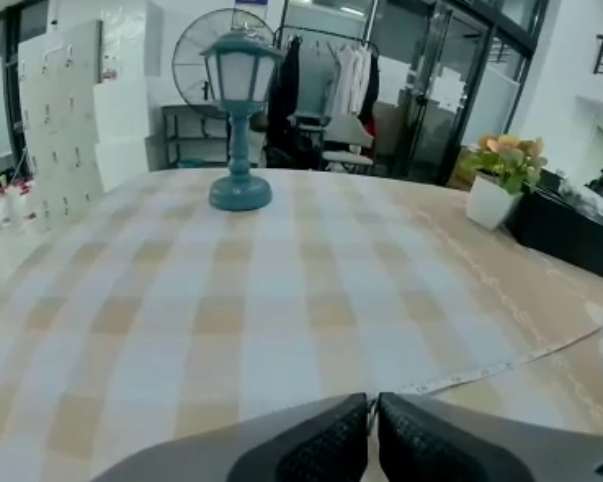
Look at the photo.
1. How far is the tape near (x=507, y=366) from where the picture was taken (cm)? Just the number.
11.3
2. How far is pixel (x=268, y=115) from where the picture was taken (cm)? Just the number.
252.5
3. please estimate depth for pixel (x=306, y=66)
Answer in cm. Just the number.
256.2
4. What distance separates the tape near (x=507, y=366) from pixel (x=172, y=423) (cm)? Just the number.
19.8
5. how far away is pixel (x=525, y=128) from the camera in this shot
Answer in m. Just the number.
2.878
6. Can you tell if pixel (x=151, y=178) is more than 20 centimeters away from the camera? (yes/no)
Yes.
